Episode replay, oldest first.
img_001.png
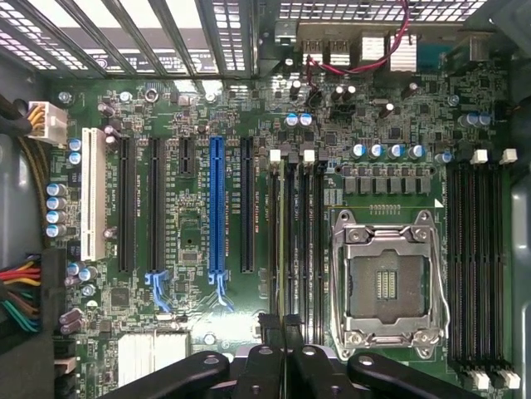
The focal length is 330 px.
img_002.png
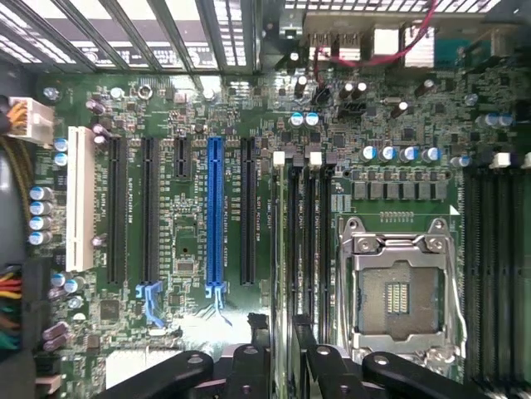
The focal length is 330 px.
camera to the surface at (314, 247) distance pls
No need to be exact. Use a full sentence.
The range from the camera to the surface at (314, 247) is 212 millimeters.
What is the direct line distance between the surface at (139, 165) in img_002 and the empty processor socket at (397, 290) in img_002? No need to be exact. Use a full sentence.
As the crow flies, the surface at (139, 165) in img_002 to the empty processor socket at (397, 290) in img_002 is 186 millimeters.
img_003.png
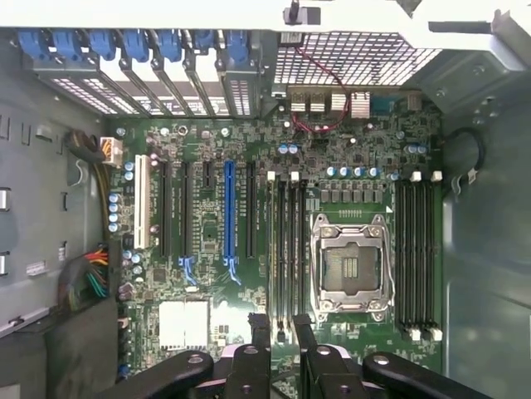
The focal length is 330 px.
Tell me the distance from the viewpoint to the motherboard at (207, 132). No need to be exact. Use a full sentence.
In this image, the depth of the motherboard at (207, 132) is roughly 321 millimeters.
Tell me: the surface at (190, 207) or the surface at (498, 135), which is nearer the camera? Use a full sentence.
Between the surface at (190, 207) and the surface at (498, 135), the one closer to the camera is the surface at (498, 135).
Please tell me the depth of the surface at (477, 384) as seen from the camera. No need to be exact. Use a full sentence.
In camera coordinates, the surface at (477, 384) has a depth of 274 millimeters.
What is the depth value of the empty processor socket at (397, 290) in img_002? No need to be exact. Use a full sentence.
Measured from the camera, the empty processor socket at (397, 290) in img_002 is 211 millimeters away.
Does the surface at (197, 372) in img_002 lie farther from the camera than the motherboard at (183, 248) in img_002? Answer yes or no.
No
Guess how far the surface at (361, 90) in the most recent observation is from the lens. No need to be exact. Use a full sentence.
The estimated depth of the surface at (361, 90) in the most recent observation from the camera is 293 millimeters.
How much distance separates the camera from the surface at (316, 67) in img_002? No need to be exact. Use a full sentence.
Relative to the camera, the surface at (316, 67) in img_002 sits at a depth of 203 millimeters.
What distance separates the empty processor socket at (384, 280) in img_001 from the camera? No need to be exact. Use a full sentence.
The distance between the camera and the empty processor socket at (384, 280) in img_001 comes out to 228 millimeters.
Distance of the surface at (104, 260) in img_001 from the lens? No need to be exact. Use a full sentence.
Looking through the camera, the surface at (104, 260) in img_001 is about 227 millimeters away.
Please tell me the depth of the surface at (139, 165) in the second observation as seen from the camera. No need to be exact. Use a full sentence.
The camera is separated from the surface at (139, 165) in the second observation by 211 millimeters.
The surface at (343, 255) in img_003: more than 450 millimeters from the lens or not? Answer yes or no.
No
